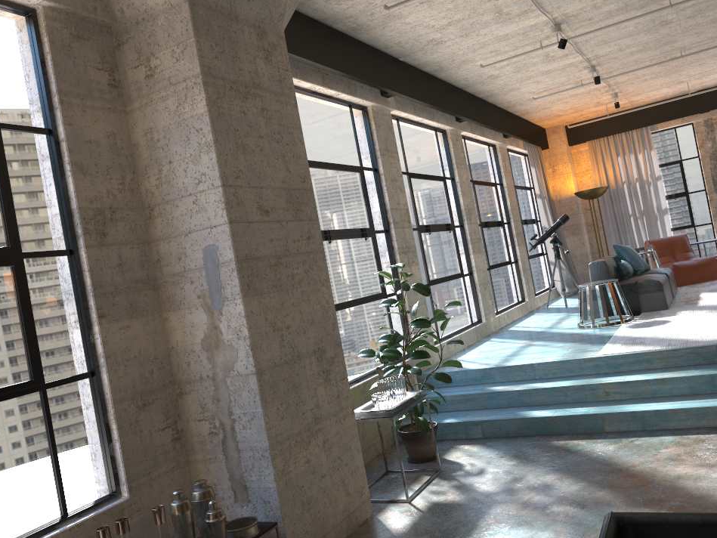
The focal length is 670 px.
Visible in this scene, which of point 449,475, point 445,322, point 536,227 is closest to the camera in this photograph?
point 449,475

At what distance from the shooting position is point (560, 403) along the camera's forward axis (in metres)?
5.55

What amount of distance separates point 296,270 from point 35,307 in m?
1.43

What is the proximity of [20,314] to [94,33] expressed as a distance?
1620 mm

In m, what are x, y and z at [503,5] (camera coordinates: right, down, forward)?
(1.31, -2.37, 6.02)

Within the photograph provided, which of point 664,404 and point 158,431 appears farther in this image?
point 664,404

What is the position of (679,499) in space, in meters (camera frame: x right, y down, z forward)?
(1.73, 1.24, 3.64)

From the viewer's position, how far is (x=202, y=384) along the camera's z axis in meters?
3.68

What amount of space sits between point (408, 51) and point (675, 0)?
275cm

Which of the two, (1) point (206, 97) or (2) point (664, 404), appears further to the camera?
(2) point (664, 404)

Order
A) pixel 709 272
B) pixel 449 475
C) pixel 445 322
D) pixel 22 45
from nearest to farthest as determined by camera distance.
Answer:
1. pixel 22 45
2. pixel 449 475
3. pixel 445 322
4. pixel 709 272

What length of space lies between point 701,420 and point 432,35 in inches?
162

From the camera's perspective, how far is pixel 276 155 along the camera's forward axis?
4.01 metres

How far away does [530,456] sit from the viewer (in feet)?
15.9

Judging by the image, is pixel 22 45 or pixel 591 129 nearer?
pixel 22 45

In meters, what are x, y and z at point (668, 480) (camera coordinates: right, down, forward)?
(1.80, 1.23, 3.93)

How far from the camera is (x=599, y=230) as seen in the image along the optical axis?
13.2 meters

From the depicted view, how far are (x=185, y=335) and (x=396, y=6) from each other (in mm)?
3215

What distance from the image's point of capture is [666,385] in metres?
5.17

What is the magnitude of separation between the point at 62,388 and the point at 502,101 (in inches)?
323

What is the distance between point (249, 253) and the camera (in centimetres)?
362

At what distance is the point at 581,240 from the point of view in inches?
507

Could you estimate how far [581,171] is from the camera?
43.6ft
